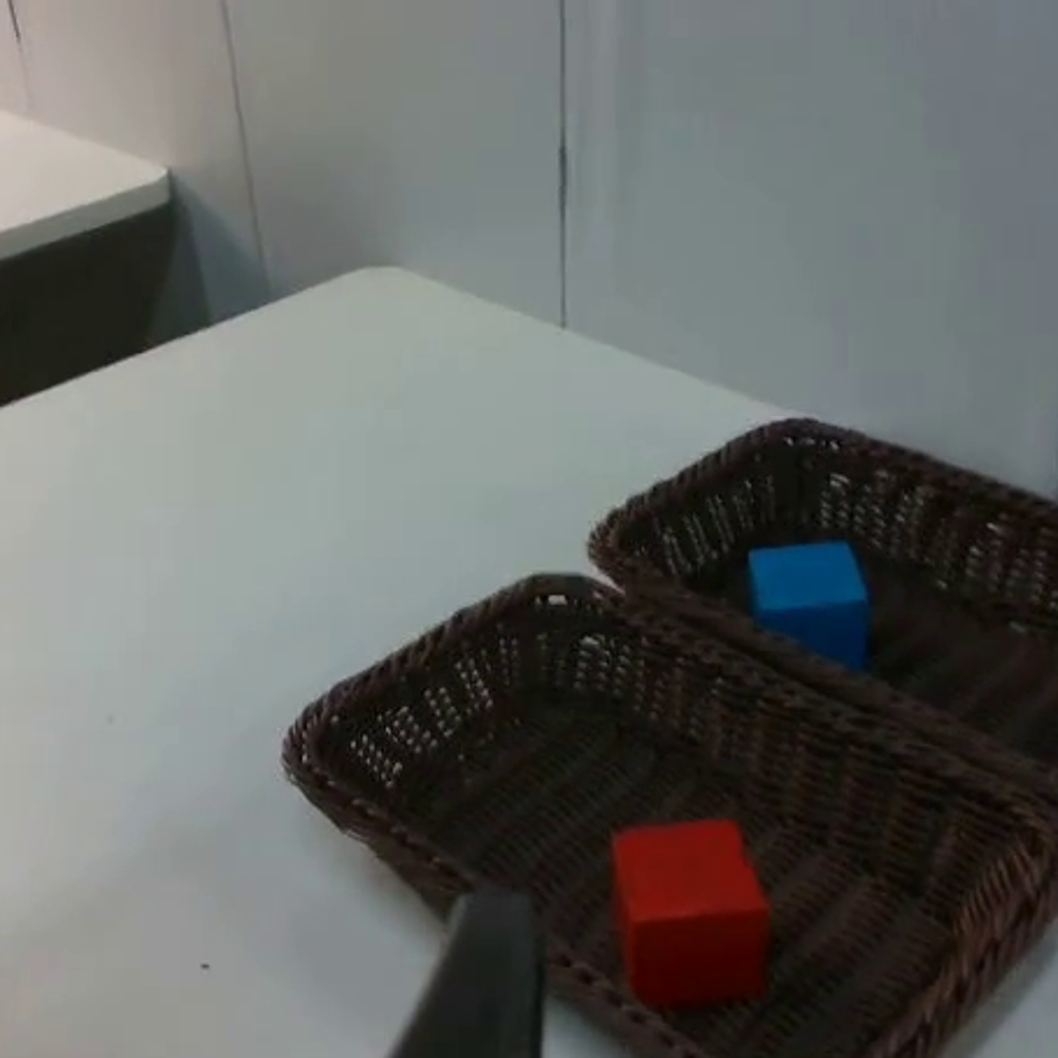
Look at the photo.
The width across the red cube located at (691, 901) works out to 0.056 metres.
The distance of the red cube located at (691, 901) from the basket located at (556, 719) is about 0.178 metres.
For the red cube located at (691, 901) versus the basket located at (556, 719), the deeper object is the basket.
